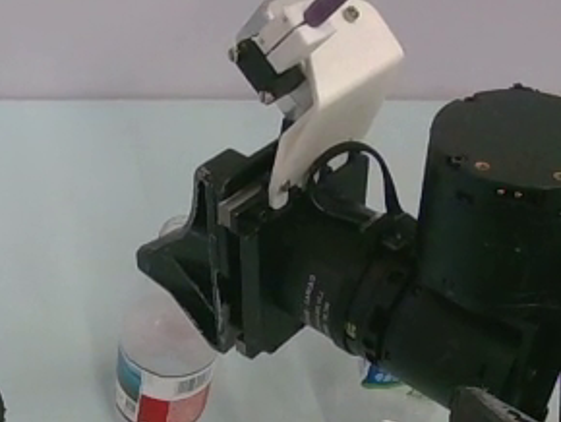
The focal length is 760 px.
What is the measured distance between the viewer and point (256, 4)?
2.512 ft

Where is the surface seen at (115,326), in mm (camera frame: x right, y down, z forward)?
(-126, 87, 562)

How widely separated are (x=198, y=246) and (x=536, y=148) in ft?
0.54

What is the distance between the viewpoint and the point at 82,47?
2.401 feet

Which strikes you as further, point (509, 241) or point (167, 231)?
point (167, 231)

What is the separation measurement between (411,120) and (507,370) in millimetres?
626

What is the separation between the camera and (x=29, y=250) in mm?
601

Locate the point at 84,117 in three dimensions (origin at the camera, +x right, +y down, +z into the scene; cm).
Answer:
(-19.2, -9.1, 74.4)

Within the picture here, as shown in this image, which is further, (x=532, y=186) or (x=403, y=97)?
(x=403, y=97)

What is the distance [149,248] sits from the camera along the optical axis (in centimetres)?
38.7

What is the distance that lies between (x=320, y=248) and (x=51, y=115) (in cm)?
50.4

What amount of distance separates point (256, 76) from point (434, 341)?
0.12m

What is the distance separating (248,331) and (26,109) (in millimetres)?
487

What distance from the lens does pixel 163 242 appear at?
0.38 metres

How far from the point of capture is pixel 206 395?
48.6 cm

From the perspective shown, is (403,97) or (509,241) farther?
(403,97)

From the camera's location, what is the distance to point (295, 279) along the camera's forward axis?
0.31 m

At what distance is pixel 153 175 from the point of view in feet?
2.31

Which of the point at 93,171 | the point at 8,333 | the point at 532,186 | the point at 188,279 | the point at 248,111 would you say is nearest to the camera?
the point at 532,186

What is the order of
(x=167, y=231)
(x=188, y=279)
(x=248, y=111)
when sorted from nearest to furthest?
(x=188, y=279) < (x=167, y=231) < (x=248, y=111)

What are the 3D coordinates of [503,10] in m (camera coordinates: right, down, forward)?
(0.242, -0.215, 0.871)

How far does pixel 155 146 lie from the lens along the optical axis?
0.73 metres

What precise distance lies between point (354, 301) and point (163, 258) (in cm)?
12.3
